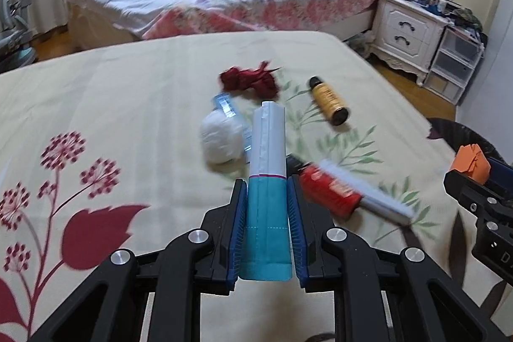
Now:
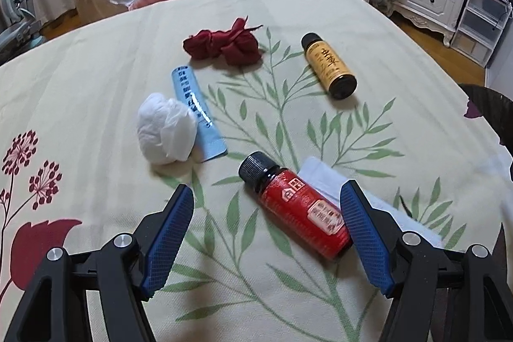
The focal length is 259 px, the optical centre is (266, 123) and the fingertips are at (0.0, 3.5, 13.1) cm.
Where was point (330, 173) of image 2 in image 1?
[337, 169]
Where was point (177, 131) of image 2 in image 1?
[237, 138]
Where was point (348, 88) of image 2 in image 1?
[343, 117]
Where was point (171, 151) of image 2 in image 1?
[231, 151]
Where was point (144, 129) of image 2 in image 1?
[212, 135]
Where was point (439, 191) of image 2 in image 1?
[409, 184]
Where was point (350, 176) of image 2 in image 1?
[350, 172]
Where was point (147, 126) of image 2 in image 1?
[215, 133]
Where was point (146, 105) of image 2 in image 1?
[212, 117]
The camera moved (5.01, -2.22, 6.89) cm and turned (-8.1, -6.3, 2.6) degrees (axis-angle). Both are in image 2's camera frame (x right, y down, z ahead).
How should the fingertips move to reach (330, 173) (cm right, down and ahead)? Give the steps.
Same point in image 1: (337, 169)
Lens distortion: small
Without the rotation = (337, 169) rotated by (8.1, 6.3, -2.6) degrees = (369, 129)
Shift in y = 129 - 173 = -44 px
Pixels from centre = 129 - 123 = 6 px
Depth = (focal length * move down - pixels from centre * move ahead) / shift = (259 * (-2.22) - 6 * 6.89) / (-44) = (-574.98 - 41.34) / (-44) = -616.32 / (-44) = 14.0 cm
Right of the camera = (x - centre x) * depth / focal length = (330 - 266) * 14.0 / 259 = 3.5 cm
Down from the camera = (y - centre y) * depth / focal length = (173 - 123) * 14.0 / 259 = 2.7 cm
From the fingertips = (right, down, depth) - fingertips = (3.5, 2.7, 14.0) - (0.0, 3.5, 13.1) = (3.5, -0.8, 0.9) cm
If I closed now, would that point be between the fingertips? maybe
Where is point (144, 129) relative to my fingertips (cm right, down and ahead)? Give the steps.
Same point in image 1: (212, 135)
Lens distortion: too large to triangulate
Depth: about 14.0 cm
Right of the camera: about -7.2 cm
Down from the camera: about 0.4 cm
From the fingertips = (right, down, depth) - fingertips = (-7.2, 0.4, 14.0) - (0.0, 3.5, 13.1) = (-7.2, -3.1, 0.9) cm
If I closed now, would that point be between the fingertips? no
